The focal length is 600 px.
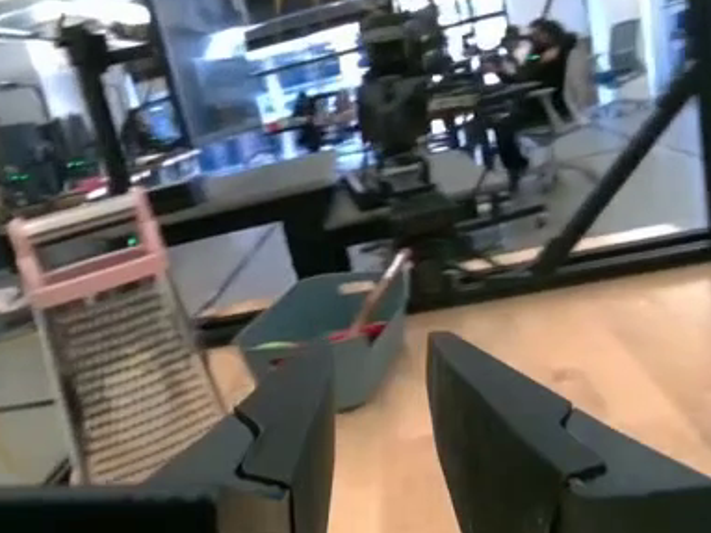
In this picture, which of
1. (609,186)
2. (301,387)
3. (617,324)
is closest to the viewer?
(301,387)

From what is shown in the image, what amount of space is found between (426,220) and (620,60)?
15.261 ft

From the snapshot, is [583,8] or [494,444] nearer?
[494,444]

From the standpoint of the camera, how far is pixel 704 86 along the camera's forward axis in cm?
70.4

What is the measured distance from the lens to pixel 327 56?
434.5cm

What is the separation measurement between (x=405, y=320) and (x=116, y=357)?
39.9cm

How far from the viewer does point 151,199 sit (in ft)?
3.915

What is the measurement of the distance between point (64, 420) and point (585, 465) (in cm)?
50.1

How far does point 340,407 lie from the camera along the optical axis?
59.3 cm

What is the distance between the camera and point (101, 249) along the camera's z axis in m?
0.496

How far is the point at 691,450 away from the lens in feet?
1.445

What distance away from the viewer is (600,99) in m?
4.831

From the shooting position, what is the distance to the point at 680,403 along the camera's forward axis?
49.3 centimetres

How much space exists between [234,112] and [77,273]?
970mm

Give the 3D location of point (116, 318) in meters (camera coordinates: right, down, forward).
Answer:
(-0.195, 0.042, 0.478)

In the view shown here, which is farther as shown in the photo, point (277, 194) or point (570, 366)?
point (277, 194)

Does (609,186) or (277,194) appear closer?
(609,186)

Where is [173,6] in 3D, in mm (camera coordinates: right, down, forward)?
(-340, -485, 1085)

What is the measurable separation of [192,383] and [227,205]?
0.699m

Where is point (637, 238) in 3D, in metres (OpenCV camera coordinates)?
(0.385, -0.039, 0.845)

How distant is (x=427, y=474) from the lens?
1.559ft

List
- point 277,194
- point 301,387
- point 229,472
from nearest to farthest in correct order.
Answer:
point 229,472 → point 301,387 → point 277,194

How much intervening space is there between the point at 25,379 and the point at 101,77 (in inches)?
109.22
